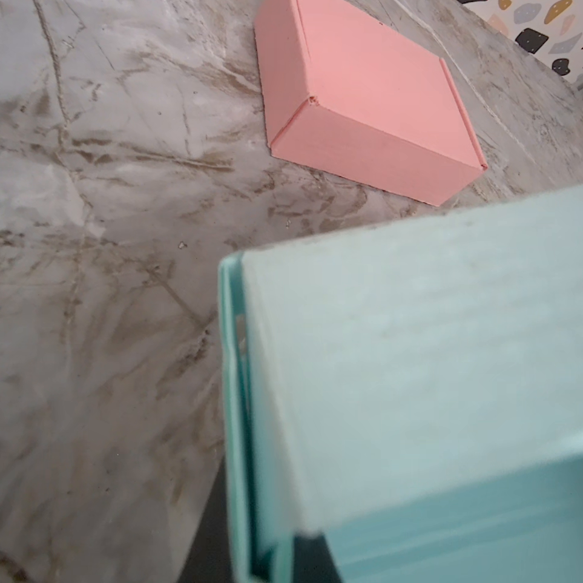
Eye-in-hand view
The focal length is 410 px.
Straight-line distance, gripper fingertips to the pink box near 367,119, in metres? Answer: approx 0.184 metres
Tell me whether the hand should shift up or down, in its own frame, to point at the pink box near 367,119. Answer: up
